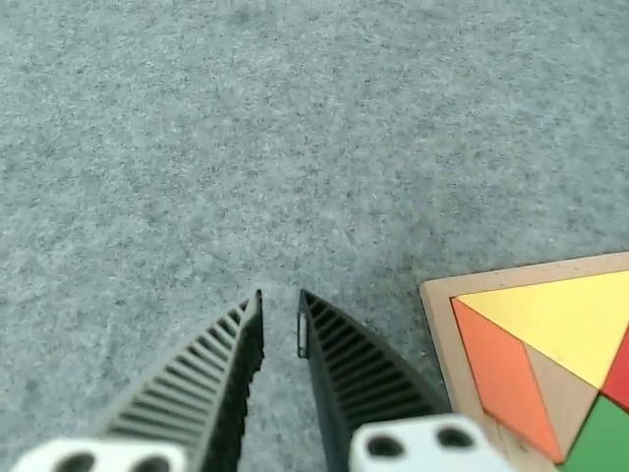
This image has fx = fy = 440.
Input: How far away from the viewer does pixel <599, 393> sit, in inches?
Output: 7.3 inches
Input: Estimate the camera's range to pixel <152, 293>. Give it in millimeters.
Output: 211 millimeters
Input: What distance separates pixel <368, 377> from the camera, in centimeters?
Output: 9.3 centimeters
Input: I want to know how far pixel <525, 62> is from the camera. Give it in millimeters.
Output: 284 millimeters
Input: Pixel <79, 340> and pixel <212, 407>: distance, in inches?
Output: 5.8 inches
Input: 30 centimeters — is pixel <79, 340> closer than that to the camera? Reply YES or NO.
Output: YES
